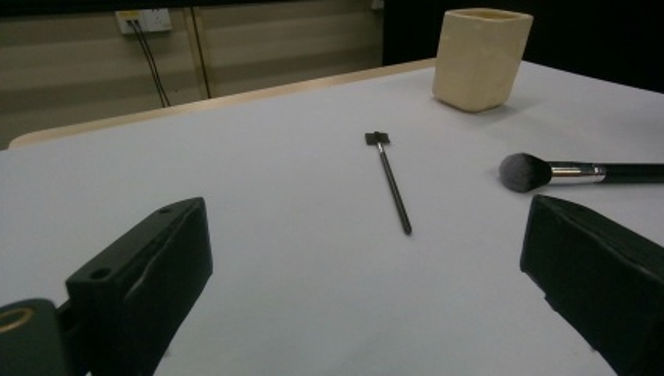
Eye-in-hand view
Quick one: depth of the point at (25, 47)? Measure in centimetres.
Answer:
108.9
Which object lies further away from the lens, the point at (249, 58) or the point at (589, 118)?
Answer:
point at (249, 58)
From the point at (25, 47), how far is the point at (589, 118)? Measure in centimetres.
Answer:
151.5
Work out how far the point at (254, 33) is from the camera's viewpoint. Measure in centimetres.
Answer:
148.9
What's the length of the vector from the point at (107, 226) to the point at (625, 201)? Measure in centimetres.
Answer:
41.9
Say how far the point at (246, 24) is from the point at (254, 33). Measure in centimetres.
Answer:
5.1
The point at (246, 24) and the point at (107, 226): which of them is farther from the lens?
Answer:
point at (246, 24)
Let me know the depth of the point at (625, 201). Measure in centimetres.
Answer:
28.5
